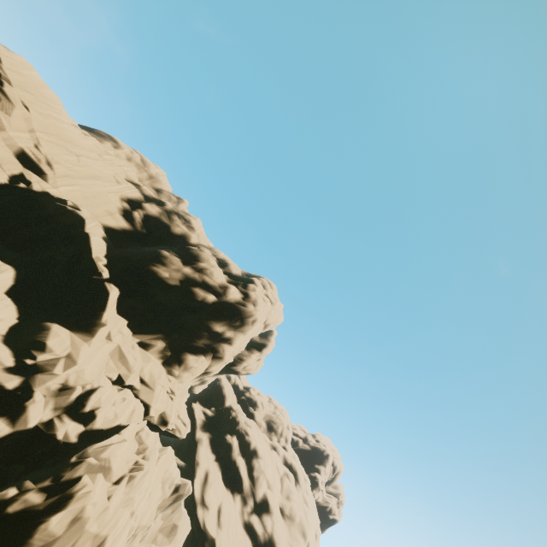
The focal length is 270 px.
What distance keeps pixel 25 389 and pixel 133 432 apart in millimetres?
5488

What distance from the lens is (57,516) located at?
10.6m

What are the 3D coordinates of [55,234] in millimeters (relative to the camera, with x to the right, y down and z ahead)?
(-14838, -2653, 18656)

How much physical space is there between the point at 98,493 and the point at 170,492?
793 cm

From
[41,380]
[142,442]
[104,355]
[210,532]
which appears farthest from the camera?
[210,532]

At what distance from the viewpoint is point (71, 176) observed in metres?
22.3

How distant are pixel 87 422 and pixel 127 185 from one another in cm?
2431

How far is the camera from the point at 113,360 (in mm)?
16984

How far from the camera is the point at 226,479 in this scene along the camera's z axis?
32688mm

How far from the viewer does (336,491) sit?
2640 inches

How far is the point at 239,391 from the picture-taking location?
52281 millimetres

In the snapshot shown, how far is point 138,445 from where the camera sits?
14961mm

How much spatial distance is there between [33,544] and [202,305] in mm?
15450

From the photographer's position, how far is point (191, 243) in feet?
102

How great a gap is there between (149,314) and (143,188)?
17.8 m

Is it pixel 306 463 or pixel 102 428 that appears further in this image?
pixel 306 463

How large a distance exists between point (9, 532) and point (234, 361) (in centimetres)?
2150

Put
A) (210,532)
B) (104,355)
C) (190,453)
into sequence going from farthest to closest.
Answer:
1. (190,453)
2. (210,532)
3. (104,355)

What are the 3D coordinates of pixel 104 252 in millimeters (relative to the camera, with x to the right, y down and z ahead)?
(-12218, -1516, 19797)

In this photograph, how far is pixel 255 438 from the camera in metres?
40.1

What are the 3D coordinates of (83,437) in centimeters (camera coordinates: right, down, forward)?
(-934, 804, 1343)

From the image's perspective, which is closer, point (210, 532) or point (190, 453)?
point (210, 532)
